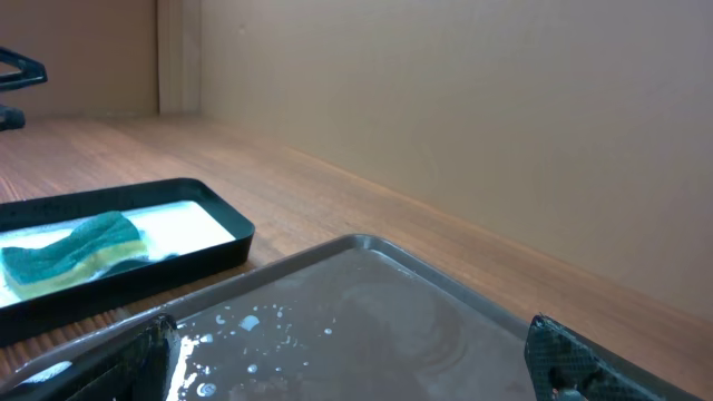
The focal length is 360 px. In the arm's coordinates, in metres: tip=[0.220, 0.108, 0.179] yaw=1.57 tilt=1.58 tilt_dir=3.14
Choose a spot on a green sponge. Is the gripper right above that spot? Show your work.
Green sponge: at (72, 247)
Where the gripper would land: below the picture
Gap right in the picture ≈ -0.252 m
Gap up in the picture ≈ 0.230 m
Picture right, in the arm's axes = (cos(yaw), sin(yaw)) = (cos(1.57), sin(1.57)) = (0.001, 1.000)
Picture up, in the arm's axes = (-sin(yaw), cos(yaw)) = (-1.000, 0.001)
Move = gap right × picture right + gap up × picture up = -0.252 × (0.001, 1.000) + 0.230 × (-1.000, 0.001) = (-0.230, -0.252) m
Goal = tip + move = (0.220, 0.108) + (-0.230, -0.252) = (-0.010, -0.144) m
Distance to move = √((-0.230)² + (-0.252)²) = 0.341 m
Lined up (within 0.02 m)? 0.341 ≥ 0.02, so no
